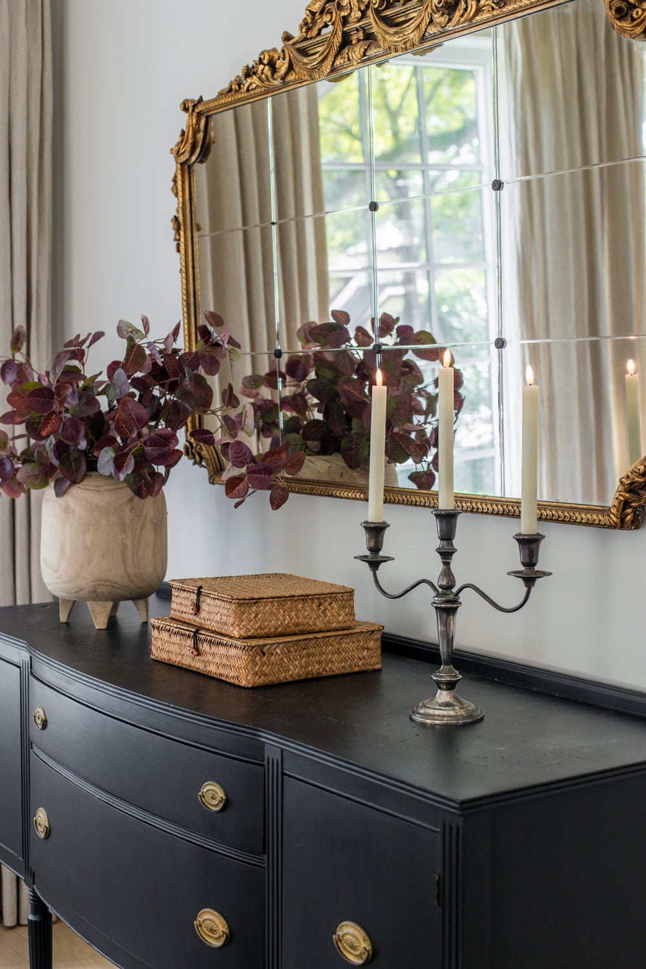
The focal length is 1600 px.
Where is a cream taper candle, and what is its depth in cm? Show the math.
Location: (530, 457)
Opposite edges: (528, 533), (530, 366)
Apparent size = sqrt((530 - 528)^2 + (533 - 366)^2) = 167 px
Physical size: about 20.2 cm
Depth = focal length * physical size / apparent size = 1600 * 20.2 / 167 = 193.5 cm
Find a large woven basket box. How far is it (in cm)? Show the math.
Location: (267, 653)
Opposite edges: (150, 649), (380, 655)
Apparent size = sqrt((380 - 150)^2 + (655 - 649)^2) = 230 px
Physical size: about 32.1 cm
Depth = focal length * physical size / apparent size = 1600 * 32.1 / 230 = 223.3 cm
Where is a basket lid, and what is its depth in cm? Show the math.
Location: (261, 585)
Opposite edges: (170, 581), (353, 591)
Apparent size = sqrt((353 - 170)^2 + (591 - 581)^2) = 183 px
Physical size: about 26.7 cm
Depth = focal length * physical size / apparent size = 1600 * 26.7 / 183 = 233.4 cm
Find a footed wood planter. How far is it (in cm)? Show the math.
Location: (103, 546)
Opposite edges: (95, 473), (106, 624)
Apparent size = sqrt((106 - 95)^2 + (624 - 473)^2) = 151 px
Physical size: about 24.6 cm
Depth = focal length * physical size / apparent size = 1600 * 24.6 / 151 = 260.7 cm
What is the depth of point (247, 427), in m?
2.701
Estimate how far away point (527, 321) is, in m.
2.179
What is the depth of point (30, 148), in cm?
333.1
